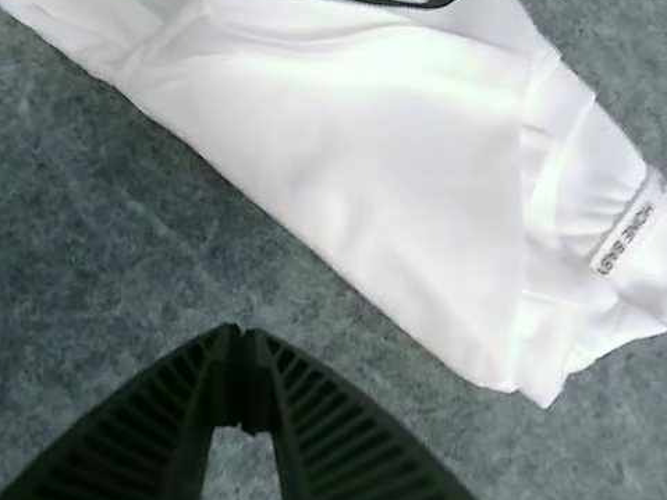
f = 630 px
How far back from the lens is the white shirt at (380,128)? Use cm. Just the number.
18.7
How far back from the lens is the surface at (309,116)? Use cm. Just the number.
18.2
How far back from the lens is the surface at (578,55)? Use cm. Just the number.
24.4
How far back from the lens is the surface at (107,172)? Use cm. Just the number.
18.2
